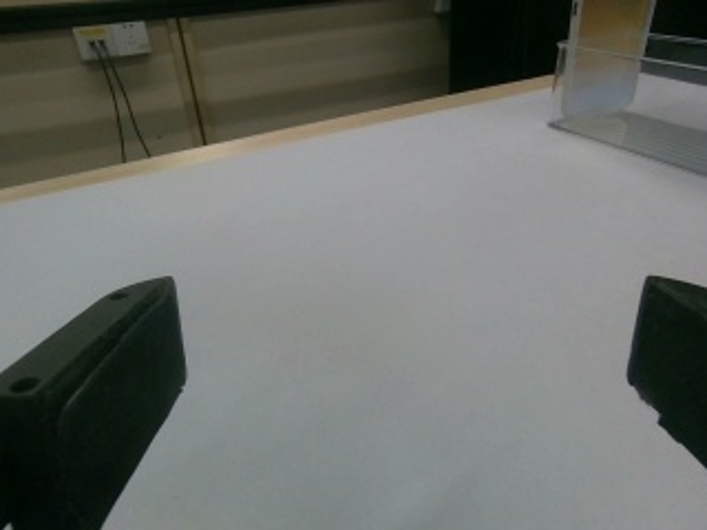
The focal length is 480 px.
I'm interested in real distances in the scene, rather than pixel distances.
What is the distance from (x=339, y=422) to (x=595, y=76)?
369 mm

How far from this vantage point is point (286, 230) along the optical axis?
309 millimetres

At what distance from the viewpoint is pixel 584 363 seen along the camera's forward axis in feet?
0.675

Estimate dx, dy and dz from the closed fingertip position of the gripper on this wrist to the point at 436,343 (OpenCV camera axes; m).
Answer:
(0.027, 0.028, 0.106)

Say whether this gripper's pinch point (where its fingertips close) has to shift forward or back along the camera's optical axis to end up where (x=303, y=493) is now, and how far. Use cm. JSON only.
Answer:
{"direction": "forward", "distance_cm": 5.0}

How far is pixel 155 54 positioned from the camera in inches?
51.33

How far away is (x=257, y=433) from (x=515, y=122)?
39.8 cm

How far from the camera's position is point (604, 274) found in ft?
0.844

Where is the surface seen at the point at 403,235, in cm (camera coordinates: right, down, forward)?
(3.1, -1.9, 30.0)

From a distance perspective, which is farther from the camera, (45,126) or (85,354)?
(45,126)

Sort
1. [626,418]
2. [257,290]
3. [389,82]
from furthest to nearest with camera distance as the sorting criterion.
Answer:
[389,82] > [257,290] > [626,418]

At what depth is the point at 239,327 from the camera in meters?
0.234

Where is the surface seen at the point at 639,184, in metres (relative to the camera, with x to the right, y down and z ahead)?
(0.208, -0.059, 0.345)

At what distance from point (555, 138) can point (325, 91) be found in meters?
1.331

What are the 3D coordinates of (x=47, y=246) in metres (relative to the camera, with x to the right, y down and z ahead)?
(-0.194, -0.012, 0.305)

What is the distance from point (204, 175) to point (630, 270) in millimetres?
308

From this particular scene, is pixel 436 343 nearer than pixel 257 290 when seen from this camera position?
Yes

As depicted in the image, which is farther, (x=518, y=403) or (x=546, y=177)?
(x=546, y=177)

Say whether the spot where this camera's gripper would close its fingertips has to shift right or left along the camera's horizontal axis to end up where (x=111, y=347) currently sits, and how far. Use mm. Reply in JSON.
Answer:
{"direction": "left", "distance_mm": 46}

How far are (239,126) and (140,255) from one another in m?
1.340

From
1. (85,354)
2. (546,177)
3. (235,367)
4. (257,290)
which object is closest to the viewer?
(85,354)

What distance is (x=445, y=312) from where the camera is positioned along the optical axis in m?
0.238

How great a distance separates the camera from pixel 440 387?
7.83 inches

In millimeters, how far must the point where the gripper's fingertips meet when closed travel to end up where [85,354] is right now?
67

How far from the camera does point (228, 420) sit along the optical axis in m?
0.190

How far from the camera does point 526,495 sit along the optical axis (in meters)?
0.159

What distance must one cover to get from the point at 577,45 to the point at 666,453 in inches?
14.04
